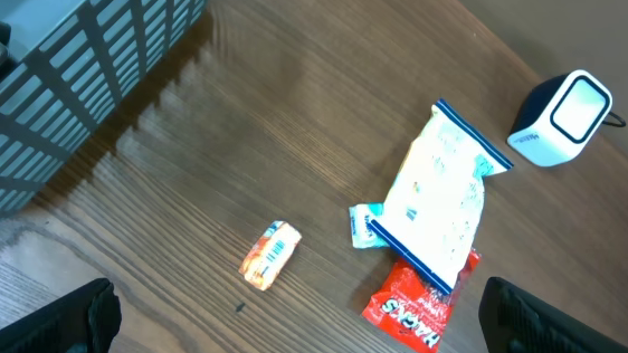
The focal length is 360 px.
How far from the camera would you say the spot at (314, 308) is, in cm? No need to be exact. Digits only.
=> 44
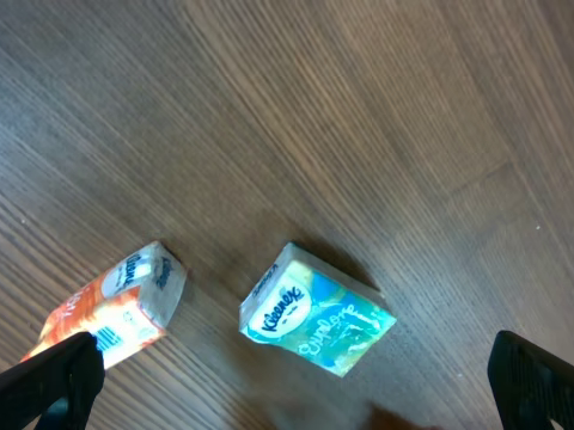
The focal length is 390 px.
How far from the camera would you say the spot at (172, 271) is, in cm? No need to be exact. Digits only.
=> 20
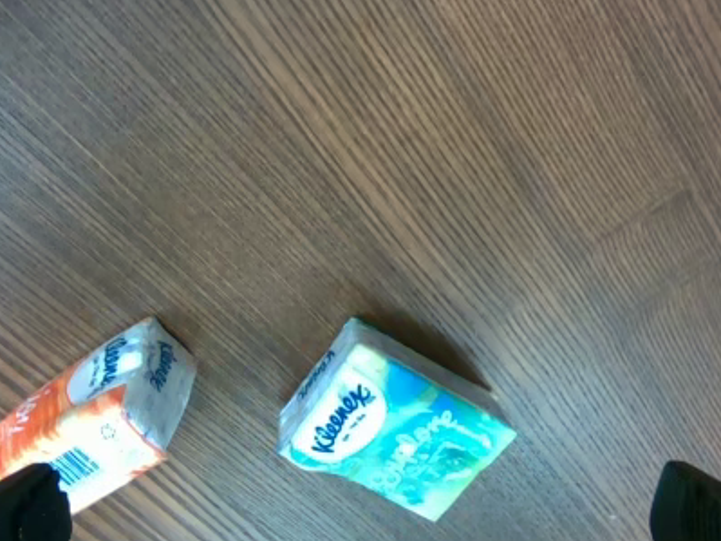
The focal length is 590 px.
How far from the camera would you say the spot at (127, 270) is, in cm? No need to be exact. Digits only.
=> 20
